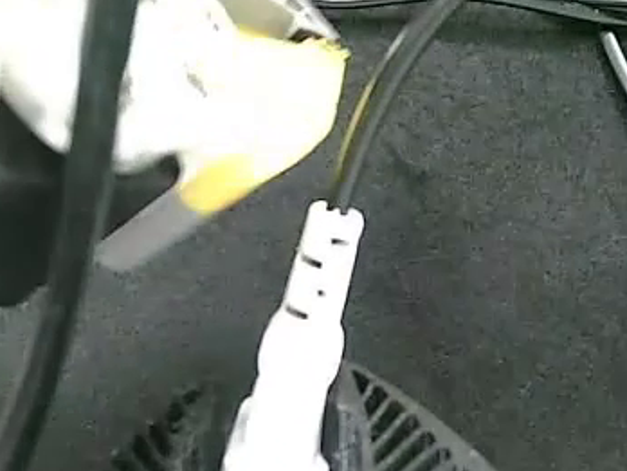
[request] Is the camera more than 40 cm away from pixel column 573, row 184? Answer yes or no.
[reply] No.
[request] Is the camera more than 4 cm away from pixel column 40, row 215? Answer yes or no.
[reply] Yes.
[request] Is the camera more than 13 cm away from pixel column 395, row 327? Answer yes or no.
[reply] Yes.
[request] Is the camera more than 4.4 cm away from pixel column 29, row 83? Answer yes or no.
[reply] Yes.
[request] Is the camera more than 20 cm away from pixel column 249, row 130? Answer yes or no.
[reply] No.
